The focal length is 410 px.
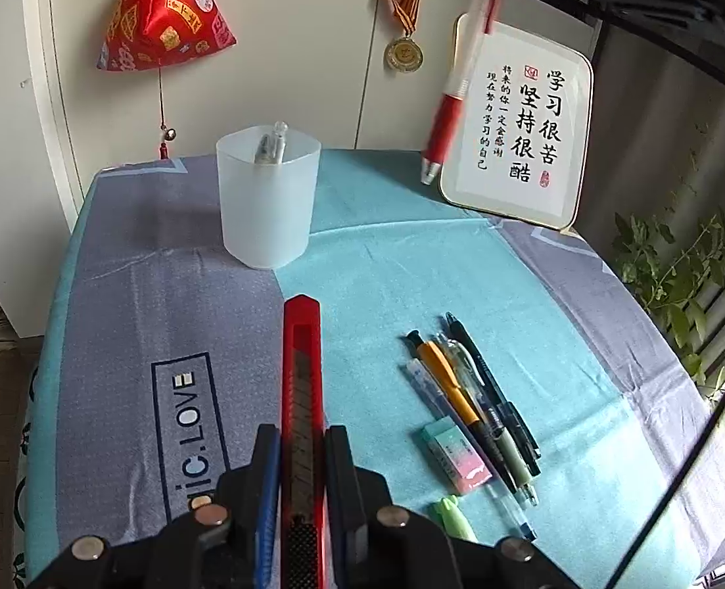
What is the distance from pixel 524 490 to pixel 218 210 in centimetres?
34.7

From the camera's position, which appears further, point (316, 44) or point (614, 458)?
point (316, 44)

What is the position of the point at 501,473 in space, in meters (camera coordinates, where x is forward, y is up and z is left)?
(0.219, -0.106, -0.088)

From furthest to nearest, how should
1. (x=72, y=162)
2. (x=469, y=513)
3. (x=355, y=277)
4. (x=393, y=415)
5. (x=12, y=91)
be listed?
(x=72, y=162), (x=12, y=91), (x=355, y=277), (x=393, y=415), (x=469, y=513)

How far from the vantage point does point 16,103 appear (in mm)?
384

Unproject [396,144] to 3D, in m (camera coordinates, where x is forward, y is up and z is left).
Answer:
(0.763, 0.296, -0.073)

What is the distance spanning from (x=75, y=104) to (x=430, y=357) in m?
0.654

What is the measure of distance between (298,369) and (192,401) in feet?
0.405

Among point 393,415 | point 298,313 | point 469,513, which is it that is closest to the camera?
point 298,313

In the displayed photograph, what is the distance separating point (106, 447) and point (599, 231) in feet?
3.405

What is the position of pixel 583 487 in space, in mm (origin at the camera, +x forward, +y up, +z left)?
(224, -125, -157)

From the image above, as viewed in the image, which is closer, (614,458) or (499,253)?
(614,458)

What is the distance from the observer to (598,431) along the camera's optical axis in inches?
10.21

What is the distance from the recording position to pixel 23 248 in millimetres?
546

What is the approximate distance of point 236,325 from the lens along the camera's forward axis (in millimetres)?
269

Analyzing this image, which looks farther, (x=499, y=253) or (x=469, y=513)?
(x=499, y=253)

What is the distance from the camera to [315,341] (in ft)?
0.457

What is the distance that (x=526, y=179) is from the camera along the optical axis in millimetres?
445

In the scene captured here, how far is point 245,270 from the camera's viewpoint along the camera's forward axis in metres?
0.311

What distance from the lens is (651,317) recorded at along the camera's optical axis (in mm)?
595

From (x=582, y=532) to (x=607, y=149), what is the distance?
909 millimetres

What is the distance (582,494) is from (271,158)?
0.306 m

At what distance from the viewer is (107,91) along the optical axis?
0.493 metres
